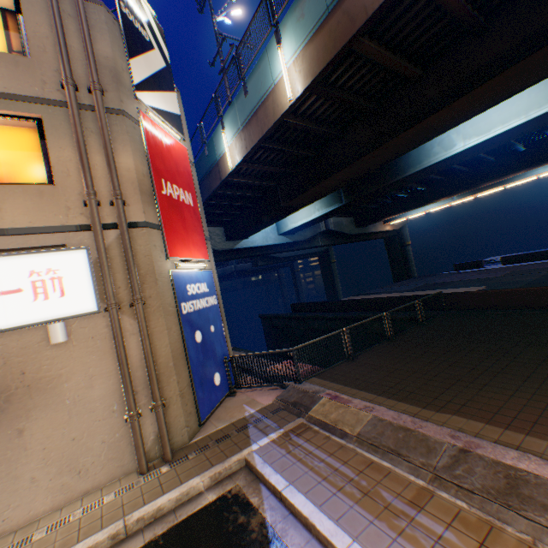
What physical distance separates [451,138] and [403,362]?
1126 cm

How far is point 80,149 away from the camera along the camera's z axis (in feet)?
20.5

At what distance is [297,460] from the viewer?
551 cm

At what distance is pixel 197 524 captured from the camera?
4719 millimetres

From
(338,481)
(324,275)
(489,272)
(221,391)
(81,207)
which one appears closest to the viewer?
(338,481)

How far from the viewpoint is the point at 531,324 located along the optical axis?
9891mm

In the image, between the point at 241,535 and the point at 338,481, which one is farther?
the point at 338,481

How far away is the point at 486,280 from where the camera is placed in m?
21.9

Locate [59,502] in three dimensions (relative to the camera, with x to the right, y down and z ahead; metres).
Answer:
(-4.37, 4.65, 5.58)

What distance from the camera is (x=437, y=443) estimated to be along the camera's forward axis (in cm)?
488

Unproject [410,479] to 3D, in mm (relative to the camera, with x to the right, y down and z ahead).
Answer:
(2235, 3356, 4484)

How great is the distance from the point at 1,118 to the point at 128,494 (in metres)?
8.42

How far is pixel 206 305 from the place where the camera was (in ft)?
30.5

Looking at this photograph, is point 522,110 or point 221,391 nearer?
point 221,391

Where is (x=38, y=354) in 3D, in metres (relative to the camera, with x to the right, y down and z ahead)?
(-4.89, 1.68, 5.70)

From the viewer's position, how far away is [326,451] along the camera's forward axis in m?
5.59

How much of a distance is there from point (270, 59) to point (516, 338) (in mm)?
12640

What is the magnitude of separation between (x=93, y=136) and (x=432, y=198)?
26371 millimetres

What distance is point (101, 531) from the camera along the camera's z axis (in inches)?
186

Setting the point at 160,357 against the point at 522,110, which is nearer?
the point at 160,357

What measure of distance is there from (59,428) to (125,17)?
11.0 metres

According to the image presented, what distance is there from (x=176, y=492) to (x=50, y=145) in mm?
7908

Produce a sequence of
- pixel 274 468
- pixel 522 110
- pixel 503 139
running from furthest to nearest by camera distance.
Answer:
pixel 503 139 > pixel 522 110 > pixel 274 468
